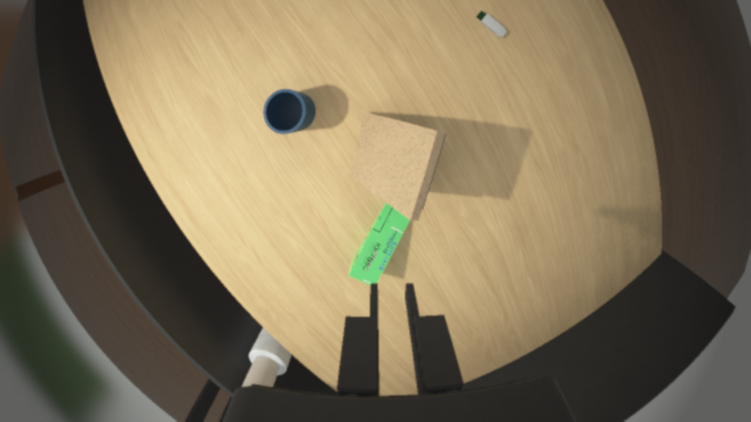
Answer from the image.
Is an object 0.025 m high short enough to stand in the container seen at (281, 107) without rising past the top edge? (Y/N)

Y.

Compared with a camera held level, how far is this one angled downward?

About 70°.

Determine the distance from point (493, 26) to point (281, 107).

About 0.316 m.

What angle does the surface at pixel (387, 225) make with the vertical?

About 70°.

